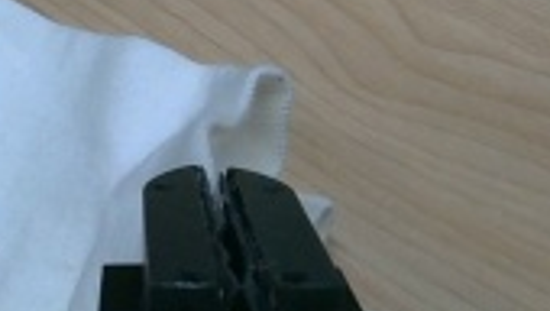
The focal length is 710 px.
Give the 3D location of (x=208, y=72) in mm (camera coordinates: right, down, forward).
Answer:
(-15, -18, 153)

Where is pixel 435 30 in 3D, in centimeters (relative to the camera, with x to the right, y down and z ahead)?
(4.5, -3.6, 21.6)

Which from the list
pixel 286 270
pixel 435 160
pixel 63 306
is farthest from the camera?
pixel 435 160

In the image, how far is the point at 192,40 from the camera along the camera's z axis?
0.214 meters

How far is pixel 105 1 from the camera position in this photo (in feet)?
0.735

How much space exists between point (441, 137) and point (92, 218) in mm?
95

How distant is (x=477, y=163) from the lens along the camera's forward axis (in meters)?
0.189

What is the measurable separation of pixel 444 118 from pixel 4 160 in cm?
11.6

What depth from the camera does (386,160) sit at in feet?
0.621

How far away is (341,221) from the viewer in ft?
0.585

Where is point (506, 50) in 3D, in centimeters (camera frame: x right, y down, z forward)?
(6.3, -2.9, 21.2)

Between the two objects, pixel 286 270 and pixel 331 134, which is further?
pixel 331 134

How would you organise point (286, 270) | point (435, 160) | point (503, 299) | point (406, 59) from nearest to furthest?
point (286, 270), point (503, 299), point (435, 160), point (406, 59)

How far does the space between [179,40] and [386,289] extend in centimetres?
9.7

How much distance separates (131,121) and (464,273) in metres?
0.084

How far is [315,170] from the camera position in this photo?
0.187 m

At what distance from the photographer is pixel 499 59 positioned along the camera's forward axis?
0.210 m

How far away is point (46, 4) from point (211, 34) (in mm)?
57

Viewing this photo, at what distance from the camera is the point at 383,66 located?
20.8cm

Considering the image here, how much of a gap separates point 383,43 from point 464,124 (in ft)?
0.114

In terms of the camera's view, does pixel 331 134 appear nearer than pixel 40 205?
No

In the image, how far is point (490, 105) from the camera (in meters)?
0.200

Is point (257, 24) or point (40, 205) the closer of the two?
point (40, 205)
